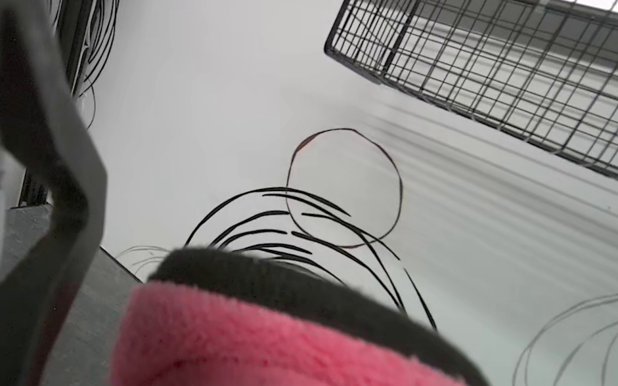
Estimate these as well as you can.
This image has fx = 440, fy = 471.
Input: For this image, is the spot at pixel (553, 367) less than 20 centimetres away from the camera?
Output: no
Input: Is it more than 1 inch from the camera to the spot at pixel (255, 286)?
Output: yes
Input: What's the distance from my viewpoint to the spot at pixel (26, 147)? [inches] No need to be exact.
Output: Looks like 2 inches.
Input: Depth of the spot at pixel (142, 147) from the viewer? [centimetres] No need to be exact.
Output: Its depth is about 57 centimetres.
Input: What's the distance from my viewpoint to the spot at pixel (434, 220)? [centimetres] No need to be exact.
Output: About 46 centimetres.
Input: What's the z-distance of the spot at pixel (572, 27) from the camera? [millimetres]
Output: I'd say 385 millimetres.
